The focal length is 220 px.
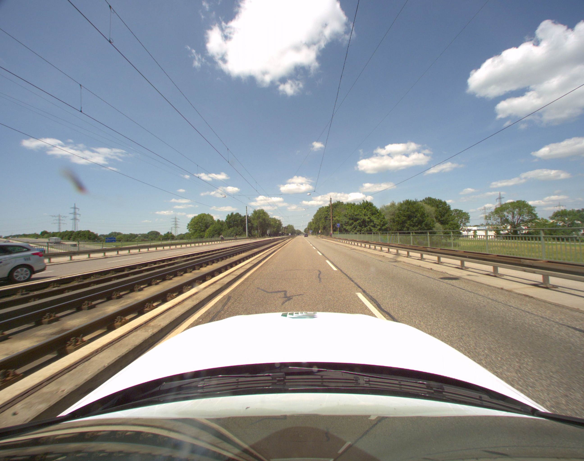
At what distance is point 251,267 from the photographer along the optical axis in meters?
9.16

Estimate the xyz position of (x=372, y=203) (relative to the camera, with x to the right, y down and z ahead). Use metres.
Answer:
(20.20, -6.69, 57.49)

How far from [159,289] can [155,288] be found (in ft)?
0.80

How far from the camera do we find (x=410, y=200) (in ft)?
227

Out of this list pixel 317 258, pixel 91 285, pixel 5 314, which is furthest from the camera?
pixel 317 258

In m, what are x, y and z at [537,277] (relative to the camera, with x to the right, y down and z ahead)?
(6.84, 1.34, 6.19)

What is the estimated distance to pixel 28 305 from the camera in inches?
172

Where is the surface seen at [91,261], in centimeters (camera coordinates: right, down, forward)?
(-1442, 227, 1542)

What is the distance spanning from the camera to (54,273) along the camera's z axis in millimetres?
8743

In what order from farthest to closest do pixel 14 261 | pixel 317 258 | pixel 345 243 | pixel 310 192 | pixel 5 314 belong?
pixel 310 192 → pixel 345 243 → pixel 317 258 → pixel 14 261 → pixel 5 314

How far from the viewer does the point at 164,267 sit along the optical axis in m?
9.93

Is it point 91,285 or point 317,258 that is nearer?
point 91,285

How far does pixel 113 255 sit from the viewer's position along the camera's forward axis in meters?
19.1

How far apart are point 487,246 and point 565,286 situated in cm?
619

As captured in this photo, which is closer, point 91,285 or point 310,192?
point 91,285

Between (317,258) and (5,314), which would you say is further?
(317,258)

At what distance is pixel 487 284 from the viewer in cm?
583

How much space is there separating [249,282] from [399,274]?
5.07 m

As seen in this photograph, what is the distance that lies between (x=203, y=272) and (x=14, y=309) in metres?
4.73

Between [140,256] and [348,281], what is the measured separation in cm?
1774

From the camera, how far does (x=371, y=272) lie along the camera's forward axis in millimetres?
8004

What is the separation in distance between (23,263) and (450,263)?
16.4m

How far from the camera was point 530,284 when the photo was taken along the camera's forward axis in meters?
5.60
